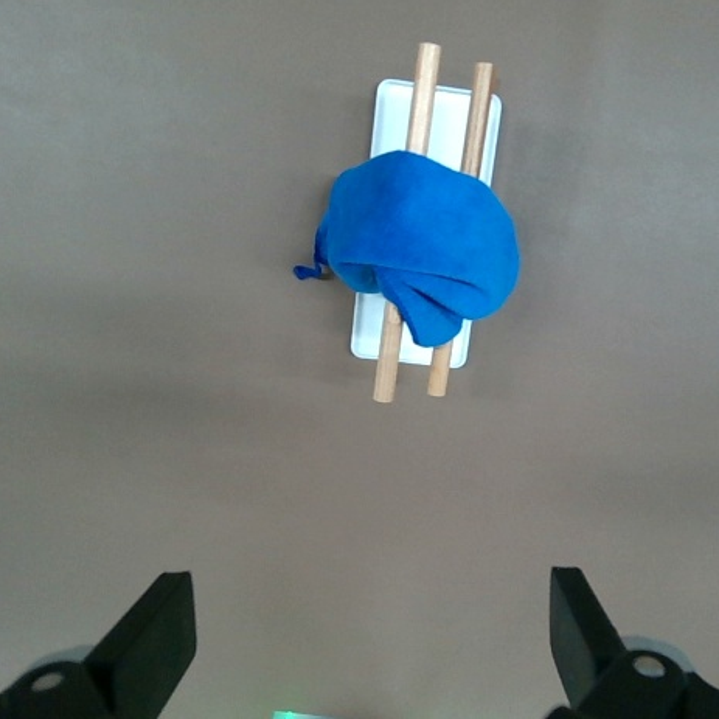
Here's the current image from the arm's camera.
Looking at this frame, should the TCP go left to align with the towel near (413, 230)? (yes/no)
No
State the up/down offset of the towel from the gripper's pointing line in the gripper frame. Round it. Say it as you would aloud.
Five inches up
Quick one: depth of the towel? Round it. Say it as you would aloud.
Fifteen inches
